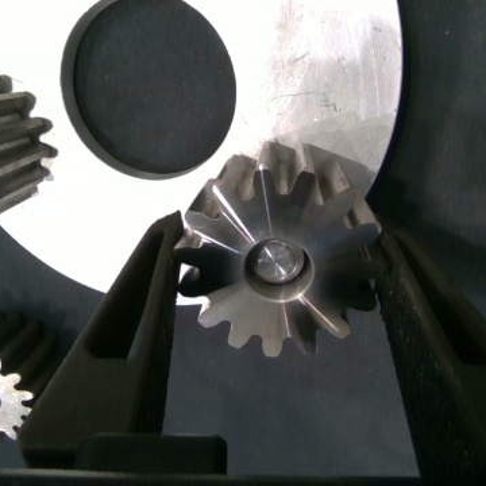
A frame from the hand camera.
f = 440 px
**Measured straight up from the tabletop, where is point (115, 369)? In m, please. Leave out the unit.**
0.078

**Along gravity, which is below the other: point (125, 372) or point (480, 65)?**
point (480, 65)

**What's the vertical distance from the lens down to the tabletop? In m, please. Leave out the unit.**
0.135

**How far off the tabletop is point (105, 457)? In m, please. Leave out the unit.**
0.094

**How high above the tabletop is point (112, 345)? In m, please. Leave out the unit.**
0.069

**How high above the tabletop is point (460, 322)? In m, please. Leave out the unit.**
0.057

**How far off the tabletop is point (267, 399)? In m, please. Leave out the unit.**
0.000

